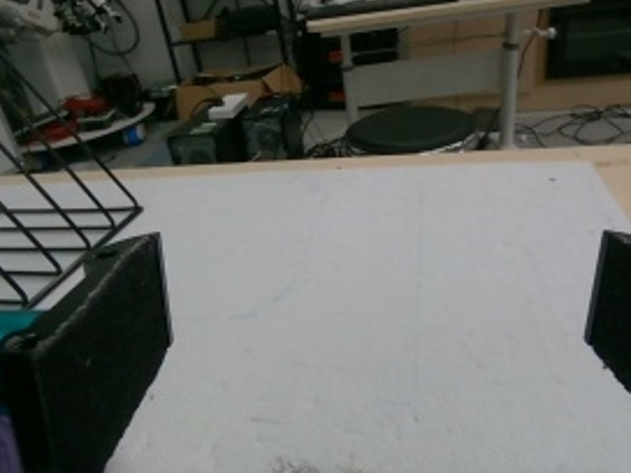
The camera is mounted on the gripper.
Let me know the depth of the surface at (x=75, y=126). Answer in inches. 111.6
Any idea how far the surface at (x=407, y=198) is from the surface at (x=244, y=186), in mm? 141
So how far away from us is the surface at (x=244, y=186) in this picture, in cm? 42.8
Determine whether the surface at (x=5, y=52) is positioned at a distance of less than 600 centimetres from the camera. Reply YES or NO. YES
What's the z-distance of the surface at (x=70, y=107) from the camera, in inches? 110.6
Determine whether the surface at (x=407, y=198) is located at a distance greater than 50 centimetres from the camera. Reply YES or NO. NO
